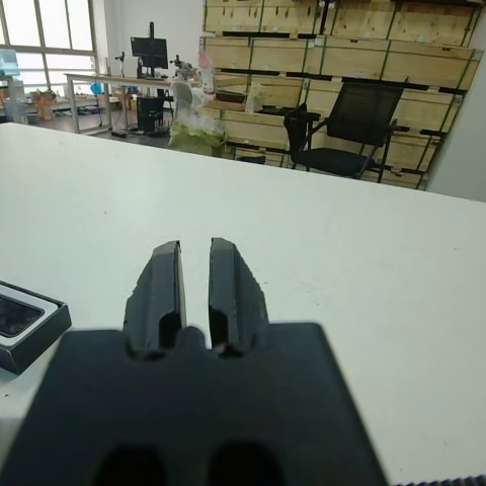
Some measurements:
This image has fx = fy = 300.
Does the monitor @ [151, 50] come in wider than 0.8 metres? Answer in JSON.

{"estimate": false}

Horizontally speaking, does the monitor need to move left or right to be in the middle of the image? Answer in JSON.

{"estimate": "right"}

